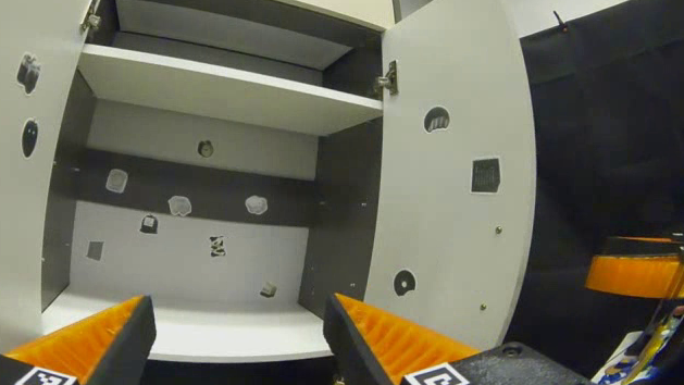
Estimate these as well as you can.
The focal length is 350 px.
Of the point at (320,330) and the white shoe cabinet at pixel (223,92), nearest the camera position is the white shoe cabinet at pixel (223,92).
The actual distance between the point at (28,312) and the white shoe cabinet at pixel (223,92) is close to 46.1 cm.
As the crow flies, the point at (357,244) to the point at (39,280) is 51.2 cm.
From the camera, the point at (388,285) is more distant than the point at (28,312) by 23.2 cm.
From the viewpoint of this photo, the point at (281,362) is 53.8 cm away.
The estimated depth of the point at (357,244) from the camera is 63.2 cm.
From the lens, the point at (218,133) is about 70.7 cm away.
